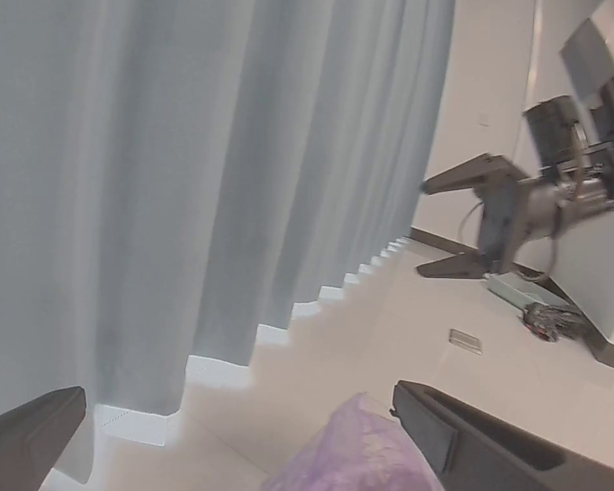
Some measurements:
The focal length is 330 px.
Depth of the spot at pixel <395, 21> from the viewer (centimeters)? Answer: Approximately 87.7cm
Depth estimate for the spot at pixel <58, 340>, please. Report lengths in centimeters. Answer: Approximately 22.8cm
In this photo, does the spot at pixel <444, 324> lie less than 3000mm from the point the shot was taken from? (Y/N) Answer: Y
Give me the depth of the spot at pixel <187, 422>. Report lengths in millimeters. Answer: Approximately 525mm
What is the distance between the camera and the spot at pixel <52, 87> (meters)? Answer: Approximately 0.172m
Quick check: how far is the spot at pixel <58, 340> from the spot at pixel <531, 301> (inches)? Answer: Approximately 70.9in
